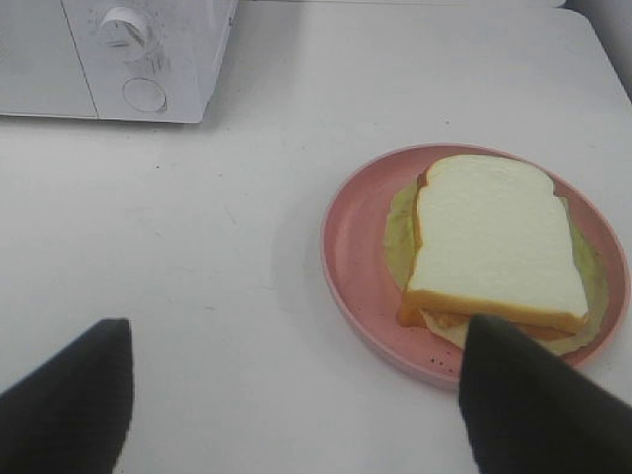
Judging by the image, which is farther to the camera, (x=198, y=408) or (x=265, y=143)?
(x=265, y=143)

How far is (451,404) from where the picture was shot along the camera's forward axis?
37.9cm

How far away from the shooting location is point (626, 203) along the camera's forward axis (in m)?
0.493

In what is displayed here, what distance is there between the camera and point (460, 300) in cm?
36.5

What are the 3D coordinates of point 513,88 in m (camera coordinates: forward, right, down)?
(0.590, 0.194, -0.146)

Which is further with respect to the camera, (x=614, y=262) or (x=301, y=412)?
(x=614, y=262)

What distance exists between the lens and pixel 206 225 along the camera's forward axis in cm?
46.9

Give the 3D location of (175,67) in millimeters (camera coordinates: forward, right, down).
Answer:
(478, -115, -138)

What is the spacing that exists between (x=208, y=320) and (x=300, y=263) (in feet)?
0.263

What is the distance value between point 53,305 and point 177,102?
7.74 inches

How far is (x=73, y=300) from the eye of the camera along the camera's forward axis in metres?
0.423

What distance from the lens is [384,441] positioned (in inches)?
14.30

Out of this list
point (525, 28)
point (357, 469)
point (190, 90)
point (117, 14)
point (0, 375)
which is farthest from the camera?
point (525, 28)

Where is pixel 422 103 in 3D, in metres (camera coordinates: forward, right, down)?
(0.571, 0.102, -0.129)

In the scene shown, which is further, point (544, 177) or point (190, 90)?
point (190, 90)

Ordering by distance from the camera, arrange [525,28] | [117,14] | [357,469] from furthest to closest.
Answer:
[525,28] > [117,14] > [357,469]

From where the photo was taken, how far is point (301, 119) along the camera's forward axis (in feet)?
1.815

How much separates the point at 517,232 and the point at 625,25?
0.380 m

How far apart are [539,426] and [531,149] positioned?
47.8 cm

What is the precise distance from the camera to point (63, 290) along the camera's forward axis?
0.428m

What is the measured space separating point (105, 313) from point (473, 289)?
24.7cm

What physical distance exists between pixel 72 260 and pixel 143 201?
2.93 inches

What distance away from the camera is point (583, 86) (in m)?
0.594
